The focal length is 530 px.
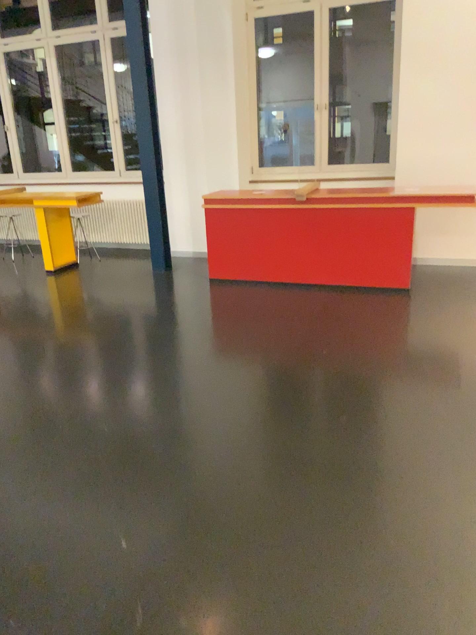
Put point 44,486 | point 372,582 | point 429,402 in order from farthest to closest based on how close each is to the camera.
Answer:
point 429,402 → point 44,486 → point 372,582

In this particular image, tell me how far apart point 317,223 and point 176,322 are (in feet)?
5.53

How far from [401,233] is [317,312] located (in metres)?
1.12

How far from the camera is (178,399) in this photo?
3059mm

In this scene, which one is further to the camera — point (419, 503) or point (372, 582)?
point (419, 503)

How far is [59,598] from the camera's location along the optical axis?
5.80 feet

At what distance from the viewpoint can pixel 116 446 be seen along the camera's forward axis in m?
2.62

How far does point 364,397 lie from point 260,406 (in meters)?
0.60

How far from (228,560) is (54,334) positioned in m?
2.76

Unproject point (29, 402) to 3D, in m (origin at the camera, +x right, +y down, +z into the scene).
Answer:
(-1.22, 0.54, 3.11)

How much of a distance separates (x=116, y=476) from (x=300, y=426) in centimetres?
94

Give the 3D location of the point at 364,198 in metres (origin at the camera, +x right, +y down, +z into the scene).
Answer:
(1.14, -1.01, 4.72)

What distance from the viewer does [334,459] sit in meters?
2.43

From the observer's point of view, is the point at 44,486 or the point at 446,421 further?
the point at 446,421

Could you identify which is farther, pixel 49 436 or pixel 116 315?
pixel 116 315

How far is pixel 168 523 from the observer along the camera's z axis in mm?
2082

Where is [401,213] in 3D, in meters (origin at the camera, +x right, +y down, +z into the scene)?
(1.45, -0.86, 4.64)

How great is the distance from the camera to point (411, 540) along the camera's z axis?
6.33 ft

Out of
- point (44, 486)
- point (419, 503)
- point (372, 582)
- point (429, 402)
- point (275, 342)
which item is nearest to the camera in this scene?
point (372, 582)

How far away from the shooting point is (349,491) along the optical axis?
7.25ft

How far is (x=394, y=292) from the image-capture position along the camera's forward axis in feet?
15.9

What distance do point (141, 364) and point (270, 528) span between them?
1.78 meters

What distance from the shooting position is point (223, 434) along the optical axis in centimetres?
268
